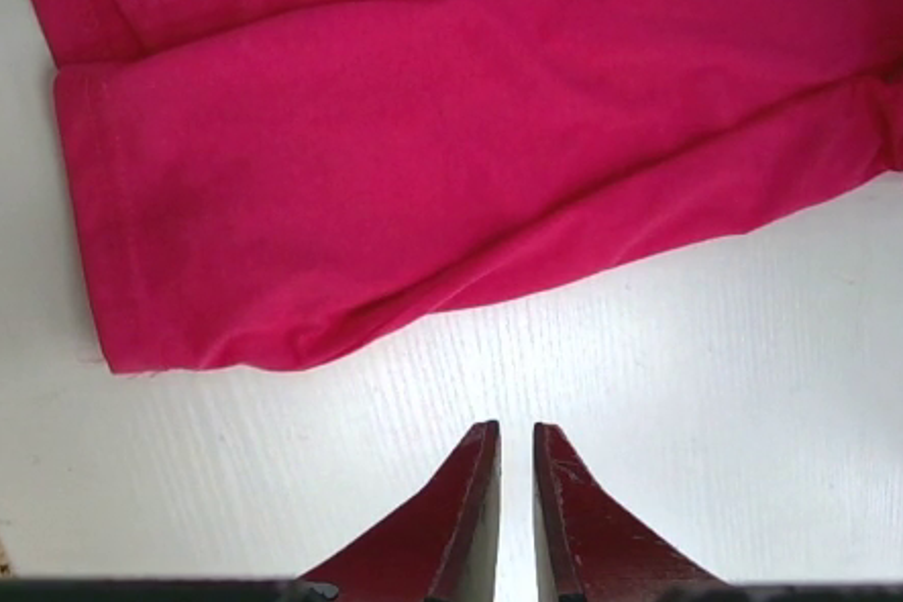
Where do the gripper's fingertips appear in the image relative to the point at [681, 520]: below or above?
above
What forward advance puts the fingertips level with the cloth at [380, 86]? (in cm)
18.5 centimetres
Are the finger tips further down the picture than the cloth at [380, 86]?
yes
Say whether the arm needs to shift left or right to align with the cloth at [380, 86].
left
